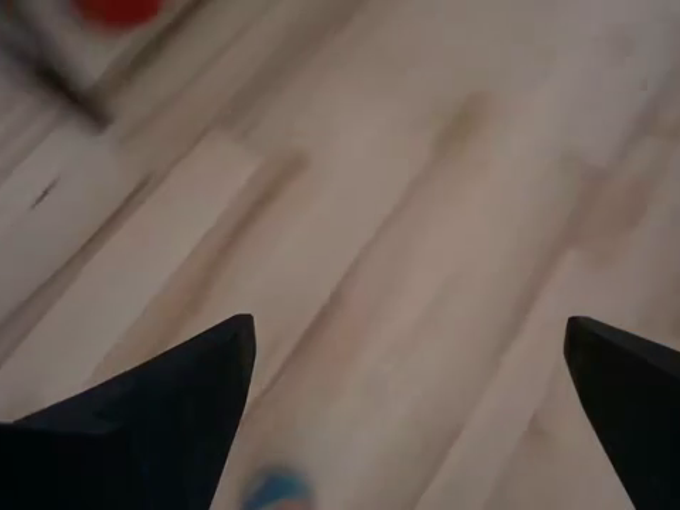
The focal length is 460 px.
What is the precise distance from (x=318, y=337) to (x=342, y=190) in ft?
0.351

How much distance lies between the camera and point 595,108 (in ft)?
1.276

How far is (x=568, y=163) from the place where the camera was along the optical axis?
0.378m

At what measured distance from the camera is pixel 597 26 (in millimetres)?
398

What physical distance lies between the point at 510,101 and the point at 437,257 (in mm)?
149

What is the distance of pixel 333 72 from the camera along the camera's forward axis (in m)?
0.344

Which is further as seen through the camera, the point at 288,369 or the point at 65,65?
the point at 288,369

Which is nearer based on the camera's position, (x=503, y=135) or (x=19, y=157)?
(x=19, y=157)

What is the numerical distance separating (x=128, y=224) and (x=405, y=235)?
0.189 metres

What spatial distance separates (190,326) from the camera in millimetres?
307

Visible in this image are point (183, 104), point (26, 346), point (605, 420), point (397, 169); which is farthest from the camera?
point (397, 169)

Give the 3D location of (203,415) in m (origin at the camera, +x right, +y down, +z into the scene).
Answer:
(-0.023, 0.028, 0.080)

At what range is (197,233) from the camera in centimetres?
31.4

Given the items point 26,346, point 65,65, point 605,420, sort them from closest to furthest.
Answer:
point 605,420
point 65,65
point 26,346

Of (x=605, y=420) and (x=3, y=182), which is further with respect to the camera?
(x=3, y=182)

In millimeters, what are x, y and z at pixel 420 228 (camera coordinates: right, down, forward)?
(61, -20, 345)

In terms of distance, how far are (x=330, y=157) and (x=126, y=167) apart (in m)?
0.135

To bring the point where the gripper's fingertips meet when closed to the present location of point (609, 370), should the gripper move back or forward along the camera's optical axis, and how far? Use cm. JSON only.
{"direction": "back", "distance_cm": 2.2}

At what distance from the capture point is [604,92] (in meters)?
0.393

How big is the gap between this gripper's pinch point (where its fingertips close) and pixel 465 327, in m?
0.251

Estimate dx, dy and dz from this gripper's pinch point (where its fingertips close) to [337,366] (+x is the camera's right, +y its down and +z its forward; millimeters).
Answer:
(-20, 58, 215)

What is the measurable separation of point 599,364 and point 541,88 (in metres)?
0.355

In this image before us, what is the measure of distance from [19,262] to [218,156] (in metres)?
0.136

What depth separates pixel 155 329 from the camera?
30.3 centimetres

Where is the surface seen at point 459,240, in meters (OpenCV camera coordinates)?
(0.093, -0.012, 0.351)

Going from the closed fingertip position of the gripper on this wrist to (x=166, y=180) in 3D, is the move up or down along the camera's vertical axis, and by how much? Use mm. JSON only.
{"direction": "up", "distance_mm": 69}

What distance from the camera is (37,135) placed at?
0.989ft
